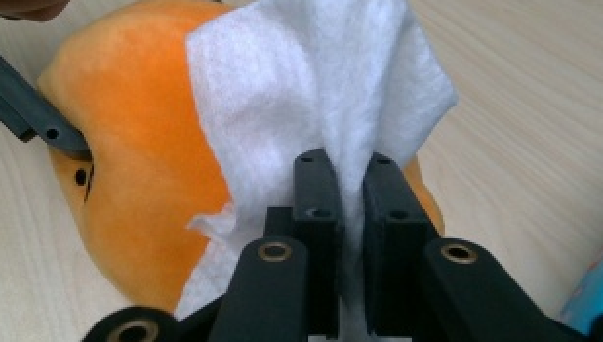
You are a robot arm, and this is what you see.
[request] please estimate depth for the point at (326, 296)
Roughly is fine.
[reply] ~8 cm.
[request] In this picture, how far from the camera is the point at (254, 249)? Roughly is fine.
[reply] ~7 cm.
[request] I want to know how far the point at (594, 141) is from the camera. Roughly is fine.
[reply] ~26 cm.
[request] Estimate the distance between the camera and the point at (258, 213). Roughly is fine.
[reply] ~11 cm.
[request] The point at (379, 79) vs the point at (45, 34), which is nearer the lens?
[reply] The point at (379, 79).
